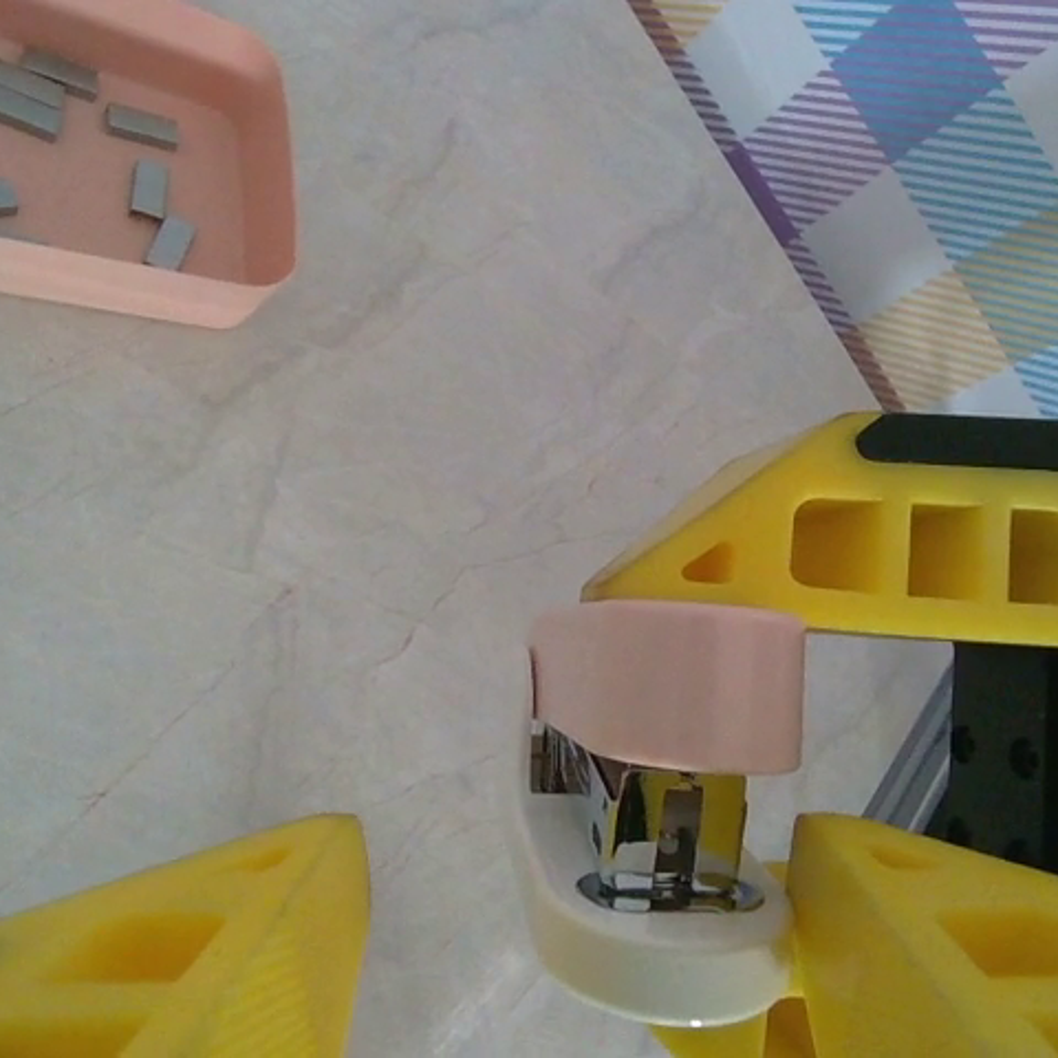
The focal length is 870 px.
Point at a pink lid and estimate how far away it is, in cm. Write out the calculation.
Pixel: (666, 691)
Edge pixels: (661, 768), (670, 603)
Size in the image = sqrt((670 - 661)^2 + (768 - 603)^2) = 165 px
Actual size ≈ 1.6 cm
Distance from the camera = focal length * actual size / size in the image = 870 * 1.6 / 165 = 8.4 cm
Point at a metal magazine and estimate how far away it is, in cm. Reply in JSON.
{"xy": [657, 851], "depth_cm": 8.8}
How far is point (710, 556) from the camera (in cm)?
10.1
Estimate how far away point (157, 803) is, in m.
0.289
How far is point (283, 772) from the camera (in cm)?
31.7
